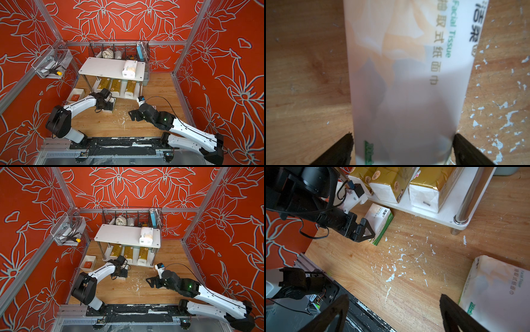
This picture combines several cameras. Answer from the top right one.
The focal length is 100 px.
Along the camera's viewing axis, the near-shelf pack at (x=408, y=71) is 64 millimetres out.
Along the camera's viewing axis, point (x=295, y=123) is 132 millimetres out.
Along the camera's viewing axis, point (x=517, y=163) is 166 millimetres out.
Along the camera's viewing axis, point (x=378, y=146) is 78 millimetres out.
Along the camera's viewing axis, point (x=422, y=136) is 77 millimetres out.
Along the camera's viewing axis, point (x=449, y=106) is 73 millimetres out.
